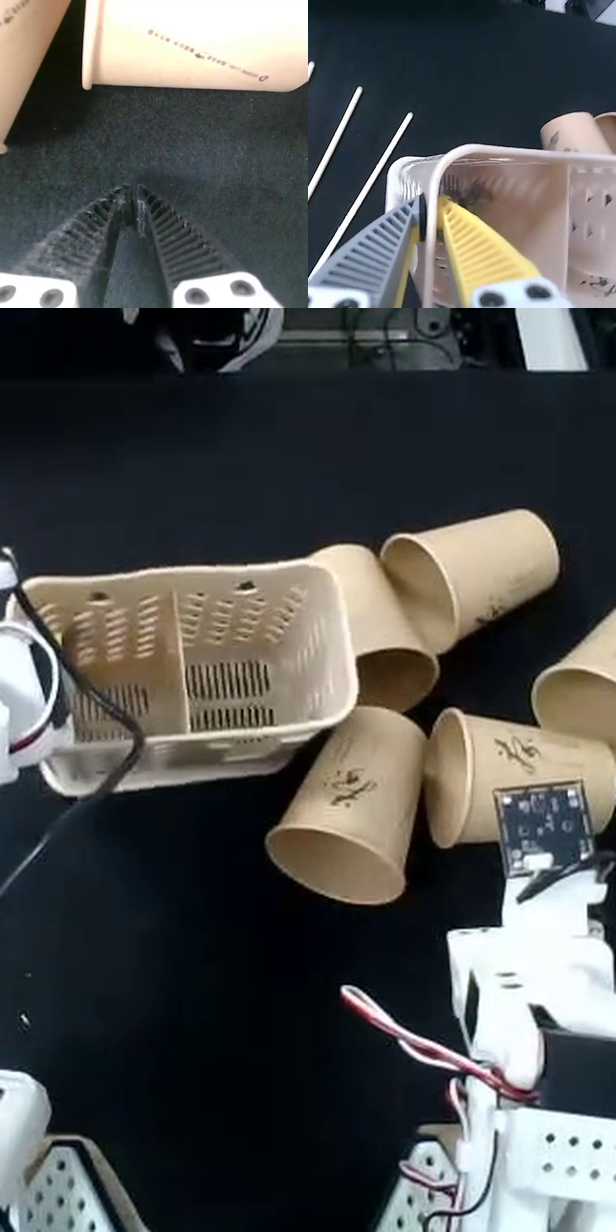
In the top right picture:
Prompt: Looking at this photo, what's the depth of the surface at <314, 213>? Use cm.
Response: Roughly 24.4 cm.

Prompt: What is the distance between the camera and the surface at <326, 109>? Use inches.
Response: That's 10.7 in.

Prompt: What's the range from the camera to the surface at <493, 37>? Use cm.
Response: Estimated at 34.9 cm.

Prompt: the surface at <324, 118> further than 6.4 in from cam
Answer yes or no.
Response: yes

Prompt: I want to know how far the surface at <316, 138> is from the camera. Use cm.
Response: Its depth is about 26.2 cm.

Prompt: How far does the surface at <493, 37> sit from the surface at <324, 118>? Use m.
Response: Just about 0.214 m.

